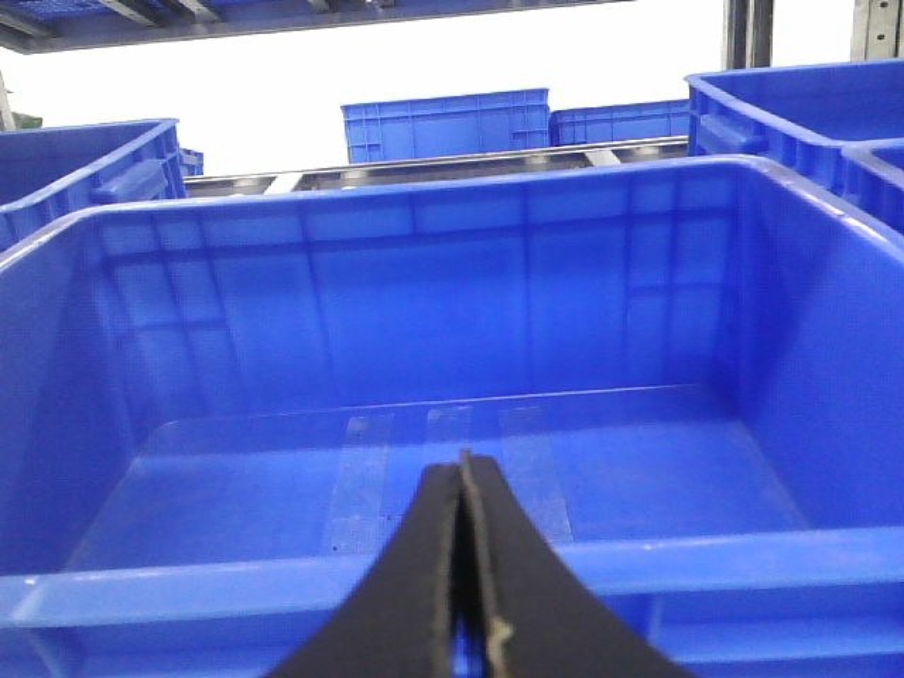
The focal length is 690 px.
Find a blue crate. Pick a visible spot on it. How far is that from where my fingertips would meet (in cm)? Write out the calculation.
Where the fingertips would meet: pixel (465, 513), depth ~ 11.7 cm
Blue crate: pixel (497, 120), depth ~ 148.1 cm
Forward = object depth - fingertip depth = 148.1 - 11.7 = 136.4 cm
Right of the fingertips ~ 10.4 cm
Down from the fingertips ~ -46.1 cm
Distance = sqrt(forward**2 + right**2 + down**2) = sqrt(136.4**2 + 10.4**2 + (-46.1)**2) = 144.4 cm
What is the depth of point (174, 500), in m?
0.428
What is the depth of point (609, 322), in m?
0.470
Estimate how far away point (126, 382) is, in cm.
46.5
